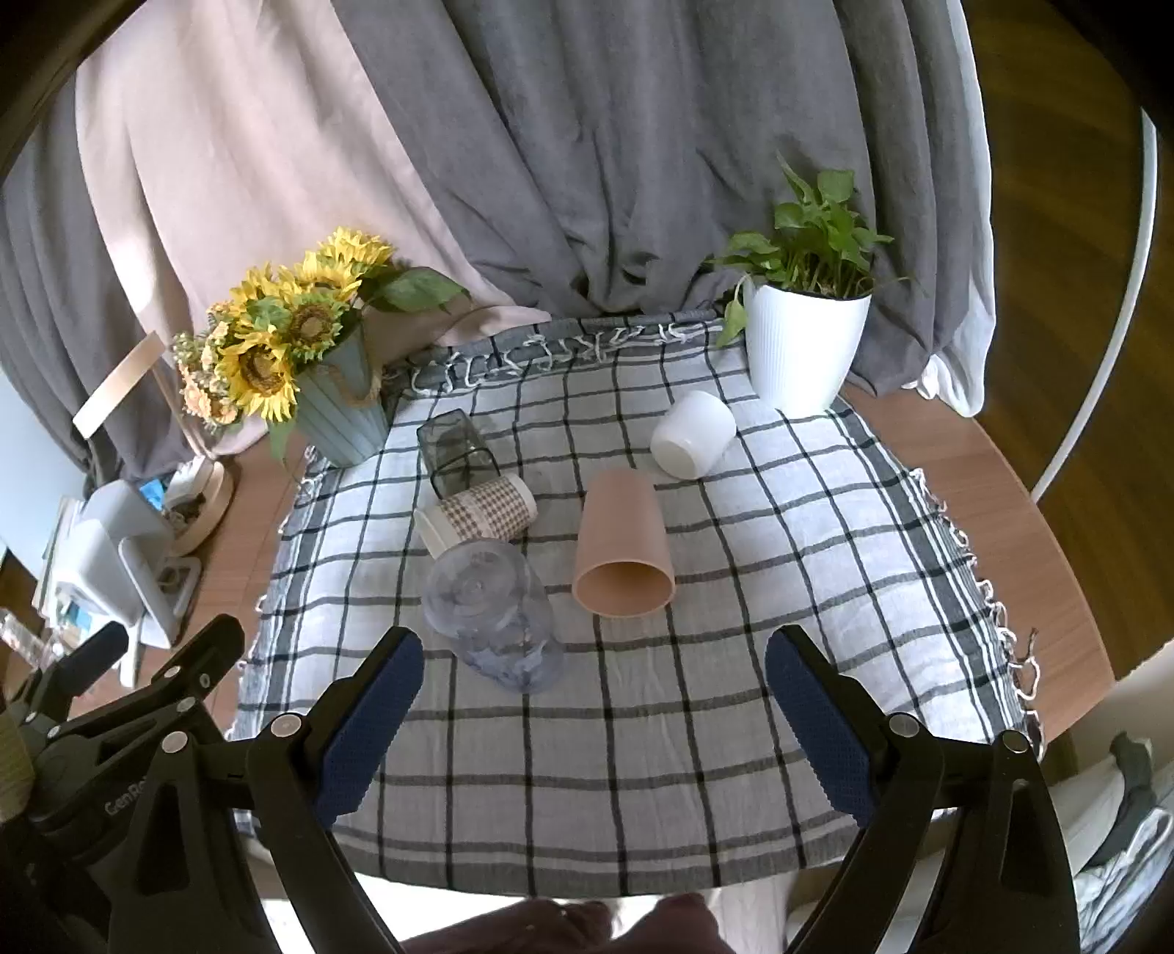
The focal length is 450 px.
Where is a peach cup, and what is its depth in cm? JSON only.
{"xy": [624, 547], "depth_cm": 30.6}
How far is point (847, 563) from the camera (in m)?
0.343
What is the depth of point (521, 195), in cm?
41.6
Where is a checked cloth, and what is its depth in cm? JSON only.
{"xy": [660, 720], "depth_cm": 28.9}
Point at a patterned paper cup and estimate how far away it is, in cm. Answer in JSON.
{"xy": [481, 514], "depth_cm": 36.1}
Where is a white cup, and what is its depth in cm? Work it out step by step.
Pixel: (694, 434)
Endpoints: (665, 472), (719, 399)
Size in pixels = √((719 - 665)² + (472 - 399)²) = 91 px
Actual size ≈ 8.6 cm
Distance = focal length · actual size / size in pixels = 450 · 8.6 / 91 = 42.5 cm
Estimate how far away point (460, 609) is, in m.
0.236
